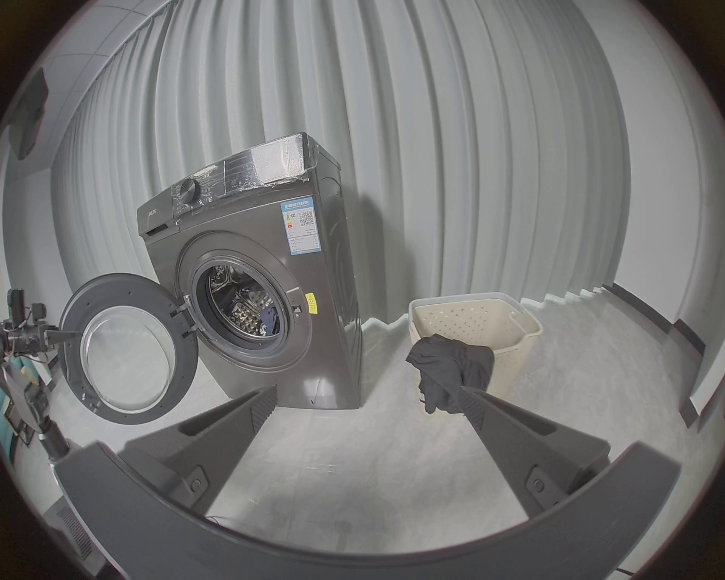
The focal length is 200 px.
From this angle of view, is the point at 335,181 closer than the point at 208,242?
No

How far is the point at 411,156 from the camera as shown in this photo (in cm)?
77.7

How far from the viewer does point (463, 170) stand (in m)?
0.76

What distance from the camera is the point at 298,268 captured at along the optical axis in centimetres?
41.6

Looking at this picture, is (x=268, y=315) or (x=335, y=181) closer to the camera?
(x=335, y=181)

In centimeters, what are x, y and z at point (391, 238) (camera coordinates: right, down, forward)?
(13.5, -24.4, 91.6)

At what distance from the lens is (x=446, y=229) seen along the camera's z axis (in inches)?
36.51

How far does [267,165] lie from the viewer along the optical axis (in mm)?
317

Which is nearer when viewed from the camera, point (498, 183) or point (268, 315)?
point (268, 315)

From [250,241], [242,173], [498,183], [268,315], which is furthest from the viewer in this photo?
[498,183]

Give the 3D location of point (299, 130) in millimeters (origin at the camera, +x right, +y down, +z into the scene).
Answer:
(-289, -726, 716)

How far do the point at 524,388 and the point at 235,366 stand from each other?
1107mm

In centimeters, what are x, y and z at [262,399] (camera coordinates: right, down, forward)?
(-4.8, 5.2, 7.9)

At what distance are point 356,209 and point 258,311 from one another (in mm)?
651

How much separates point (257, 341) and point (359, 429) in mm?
465

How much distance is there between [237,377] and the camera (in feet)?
2.03

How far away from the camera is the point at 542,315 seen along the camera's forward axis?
0.96 meters

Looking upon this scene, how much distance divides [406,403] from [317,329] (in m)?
0.47

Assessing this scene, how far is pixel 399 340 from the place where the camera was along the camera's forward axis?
1.01 m

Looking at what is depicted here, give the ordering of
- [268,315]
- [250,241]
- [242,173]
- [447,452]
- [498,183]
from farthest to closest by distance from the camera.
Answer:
1. [498,183]
2. [268,315]
3. [447,452]
4. [250,241]
5. [242,173]

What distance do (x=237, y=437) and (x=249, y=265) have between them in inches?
17.53

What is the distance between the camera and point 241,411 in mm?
64

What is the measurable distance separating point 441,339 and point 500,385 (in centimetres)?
32.6
